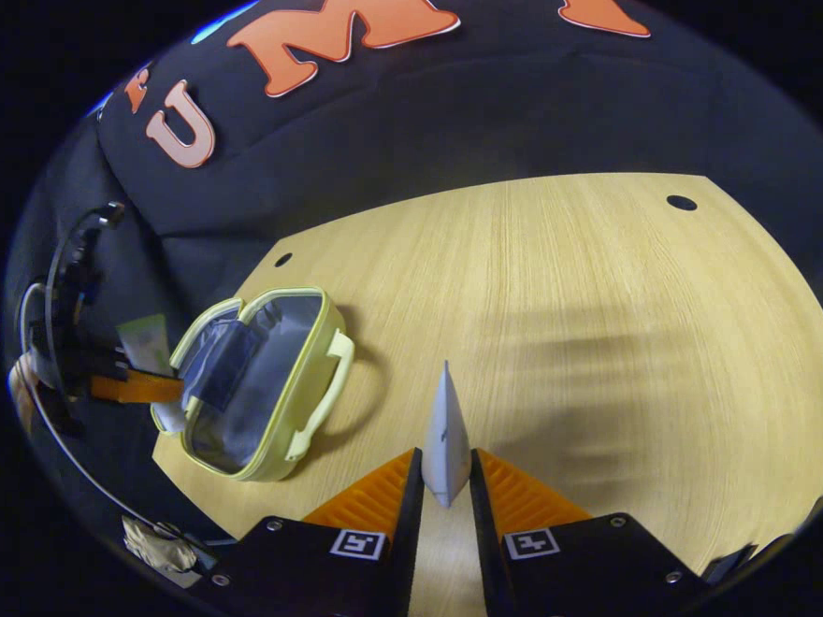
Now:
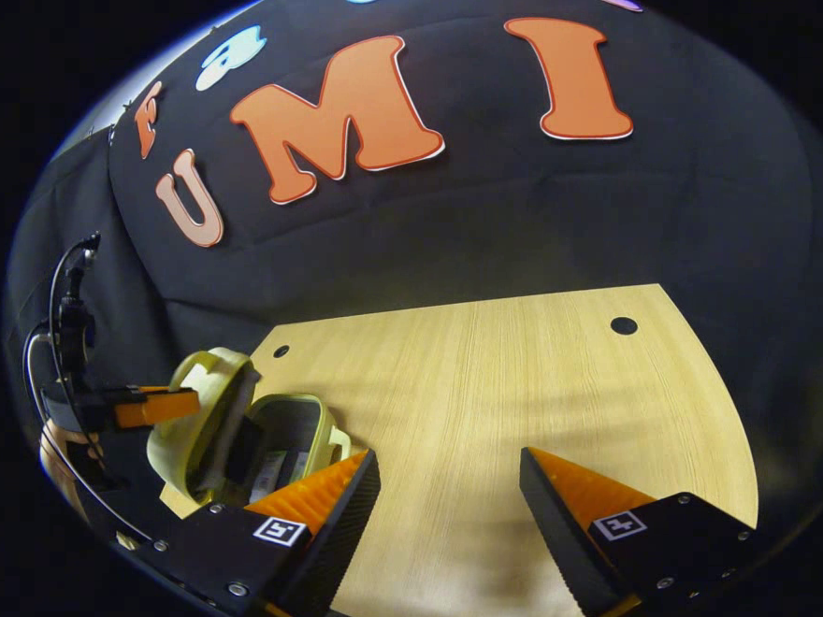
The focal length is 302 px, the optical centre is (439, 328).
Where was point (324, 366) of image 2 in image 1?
[331, 265]
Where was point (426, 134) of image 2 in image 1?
[439, 13]
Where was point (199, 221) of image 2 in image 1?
[190, 141]
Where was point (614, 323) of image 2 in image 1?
[671, 200]
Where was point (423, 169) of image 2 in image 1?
[437, 43]
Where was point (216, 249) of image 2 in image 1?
[208, 165]
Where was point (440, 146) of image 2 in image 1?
[456, 22]
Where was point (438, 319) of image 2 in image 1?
[463, 203]
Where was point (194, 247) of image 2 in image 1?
[185, 171]
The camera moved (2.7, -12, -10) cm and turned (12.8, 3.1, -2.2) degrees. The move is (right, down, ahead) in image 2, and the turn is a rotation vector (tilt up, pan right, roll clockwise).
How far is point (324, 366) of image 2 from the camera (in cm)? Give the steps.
Same point in image 1: (331, 265)
Lens distortion: too large to triangulate
Depth by eye ≈ 65.5 cm
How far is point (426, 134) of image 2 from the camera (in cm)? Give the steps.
Same point in image 1: (439, 13)
Lens distortion: too large to triangulate
Depth by eye ≈ 38.6 cm
